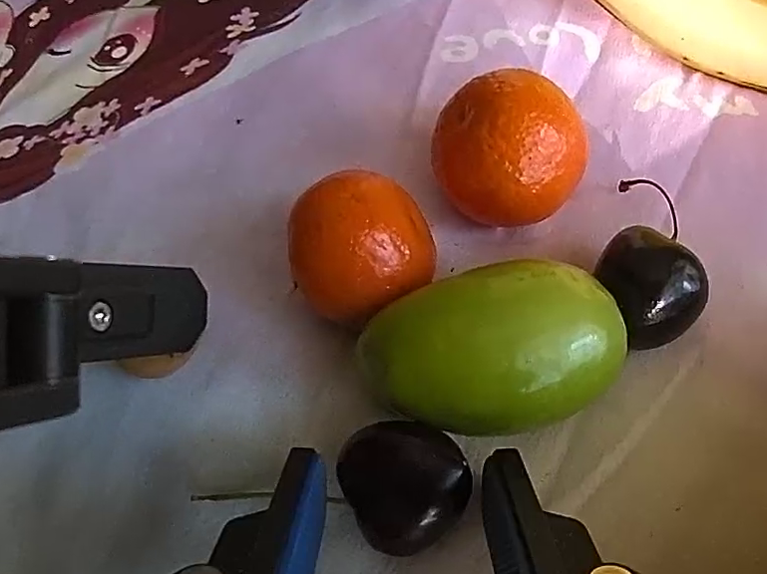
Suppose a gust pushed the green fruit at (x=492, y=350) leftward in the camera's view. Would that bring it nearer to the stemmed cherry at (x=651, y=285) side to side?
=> no
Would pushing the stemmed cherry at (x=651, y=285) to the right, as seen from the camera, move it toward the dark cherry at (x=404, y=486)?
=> no
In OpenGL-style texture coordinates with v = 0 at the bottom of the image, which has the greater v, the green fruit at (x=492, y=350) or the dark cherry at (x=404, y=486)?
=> the green fruit
